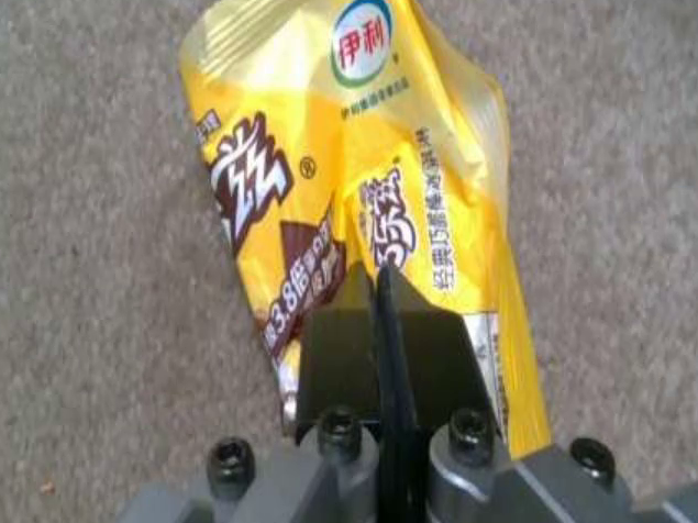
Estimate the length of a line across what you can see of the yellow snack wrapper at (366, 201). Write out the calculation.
Physical size ≈ 8.1 cm
Edge pixels: (230, 244), (508, 158)
Apparent size = sqrt((508 - 230)^2 + (244 - 158)^2) = 291 px
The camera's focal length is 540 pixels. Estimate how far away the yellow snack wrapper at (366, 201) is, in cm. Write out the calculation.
Depth = focal length * physical size / apparent size = 540 * 8.1 / 291 = 15.0 cm
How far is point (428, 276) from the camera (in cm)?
14.4
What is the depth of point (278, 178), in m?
0.15
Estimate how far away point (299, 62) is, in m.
0.15
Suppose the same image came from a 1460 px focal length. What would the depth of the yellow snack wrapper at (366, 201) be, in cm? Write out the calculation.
Depth = focal length * physical size / apparent size = 1460 * 8.1 / 291 = 40.6 cm
